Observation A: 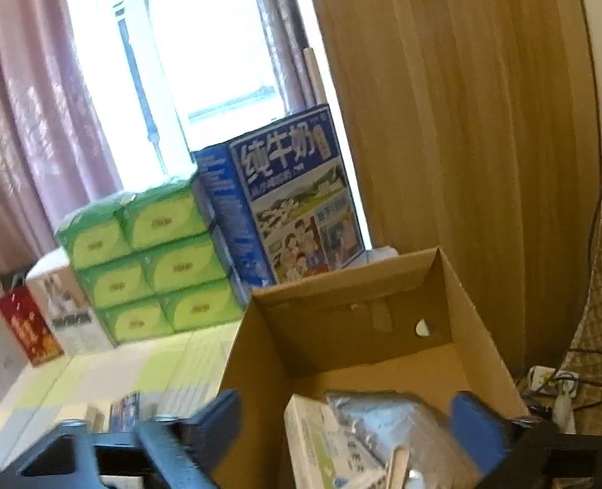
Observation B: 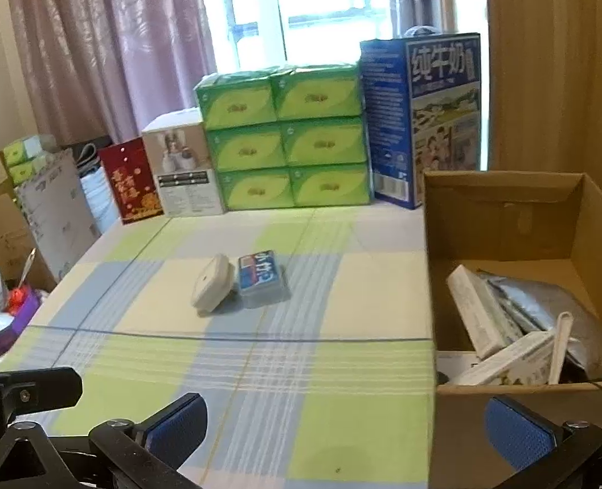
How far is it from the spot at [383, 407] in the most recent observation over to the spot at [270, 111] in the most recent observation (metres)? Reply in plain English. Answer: roughly 0.478 m
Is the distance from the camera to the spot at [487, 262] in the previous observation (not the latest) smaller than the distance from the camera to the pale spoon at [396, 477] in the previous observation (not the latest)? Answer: No.
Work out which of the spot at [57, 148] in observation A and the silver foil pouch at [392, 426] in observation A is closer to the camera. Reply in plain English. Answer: The closer one is the silver foil pouch at [392, 426] in observation A.
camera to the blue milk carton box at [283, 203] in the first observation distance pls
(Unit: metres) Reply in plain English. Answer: Somewhere near 0.631 m.
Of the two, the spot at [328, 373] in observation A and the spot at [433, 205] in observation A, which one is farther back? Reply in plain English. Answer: The spot at [433, 205] in observation A is further.
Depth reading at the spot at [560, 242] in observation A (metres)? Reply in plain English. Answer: Around 0.762 m.
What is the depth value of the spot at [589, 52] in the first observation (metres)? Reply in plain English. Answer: 0.612 m or so.
